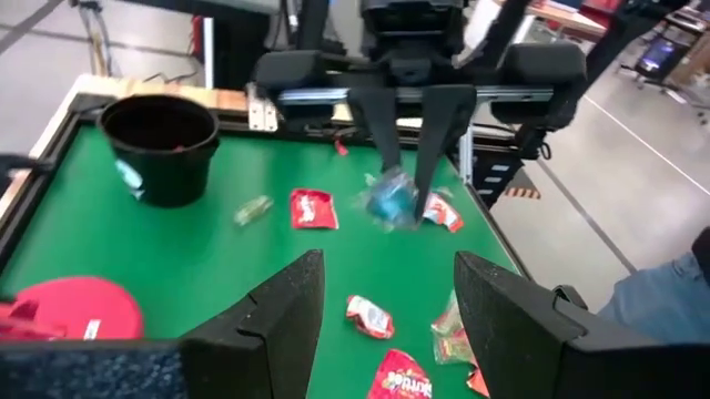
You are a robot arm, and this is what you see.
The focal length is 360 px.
Depth-wise, which is further back, the spot at [146, 50] or the spot at [327, 31]? It's the spot at [146, 50].
Does the spot at [27, 93] lie beyond 2.6ft of the camera? Yes
Please tell me the depth of the spot at [223, 280] as seen from the camera. Give it in feet. I'd estimate 1.5ft.
What is the depth value of the spot at [444, 50]? Give it in feet. The depth is 0.7ft.
What is the distance between the camera and the spot at [627, 88]? Give it in feet. I'd estimate 15.4ft.
Please give distance of the spot at [649, 160] from the spot at [627, 88]. Give it in feet. It's about 6.4ft.
Could you estimate how far the spot at [649, 160] is from the camera? Give it in feet. I'd estimate 10.8ft.
